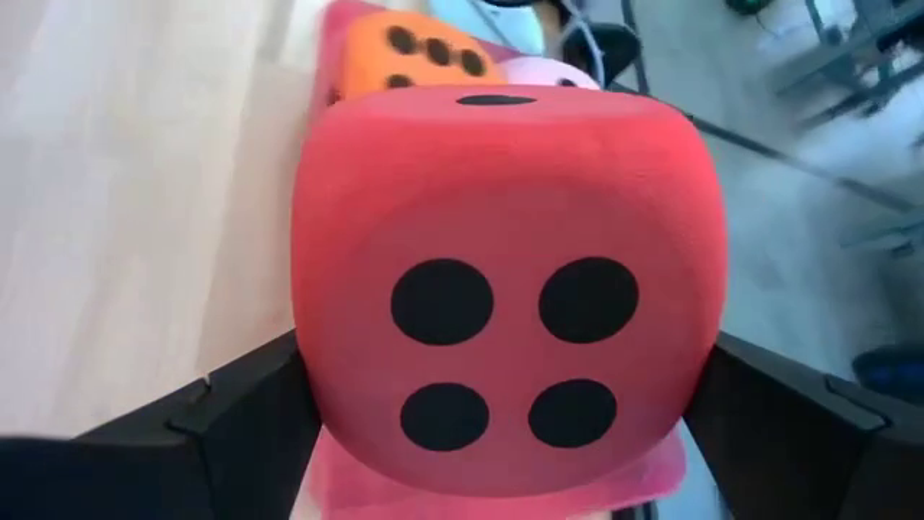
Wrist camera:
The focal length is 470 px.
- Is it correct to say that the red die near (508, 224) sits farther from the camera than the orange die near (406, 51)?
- No
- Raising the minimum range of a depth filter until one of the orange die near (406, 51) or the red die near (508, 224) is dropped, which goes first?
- The red die
